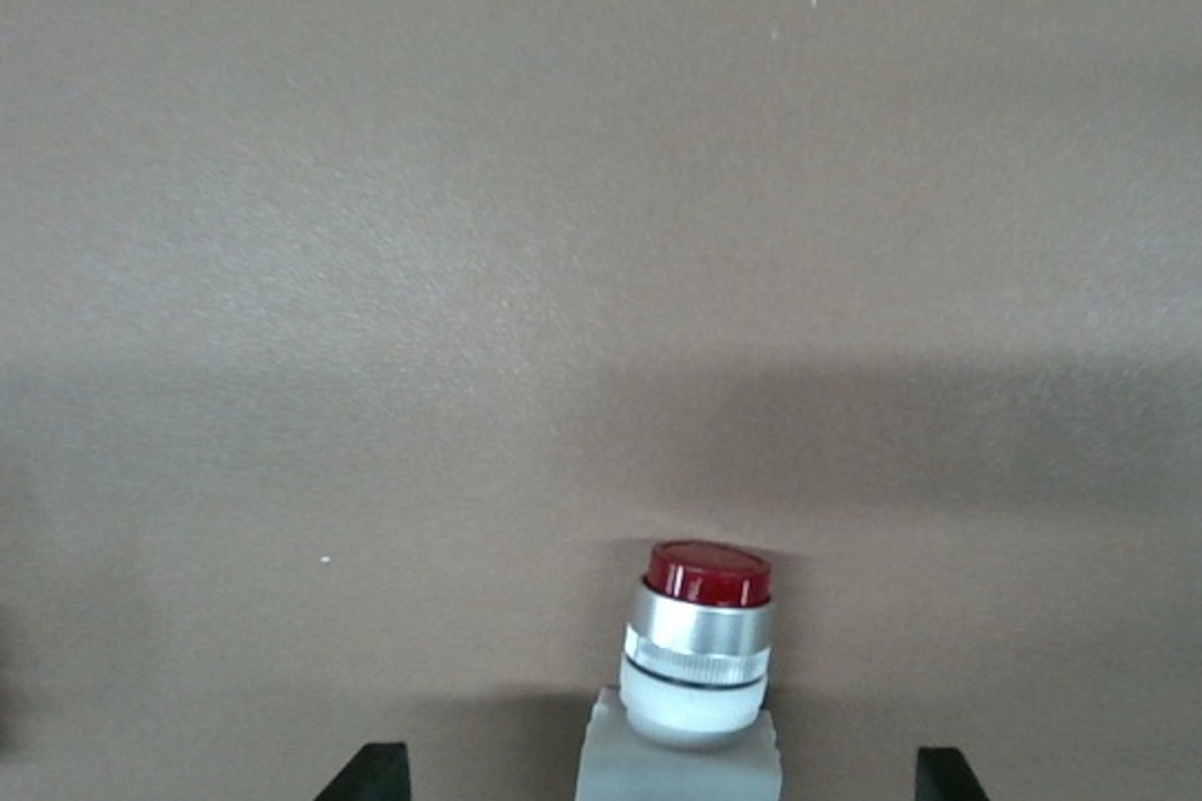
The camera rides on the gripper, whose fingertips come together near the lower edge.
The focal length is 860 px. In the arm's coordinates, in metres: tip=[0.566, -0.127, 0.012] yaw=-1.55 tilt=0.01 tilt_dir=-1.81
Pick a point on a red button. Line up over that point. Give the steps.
Red button: pixel (681, 782)
Spot straight below the gripper: (662, 796)
Gap right in the image ≈ 0.003 m
Gap up in the image ≈ 0.006 m
Image right, in the arm's axes = (cos(yaw), sin(yaw)) = (cos(-1.55), sin(-1.55)) = (0.021, -1.000)
Image up, in the arm's axes = (-sin(yaw), cos(yaw)) = (1.000, 0.021)
Move = gap right × image right + gap up × image up = 0.003 × (0.021, -1.000) + 0.006 × (1.000, 0.021) = (0.006, -0.003) m
Goal = tip + move = (0.566, -0.127) + (0.006, -0.003) = (0.572, -0.130) m
Length of the move = √(0.006² + (-0.003)²) = 0.007 m
Already lined up (within 0.02 m)? 0.007 < 0.02, so yes
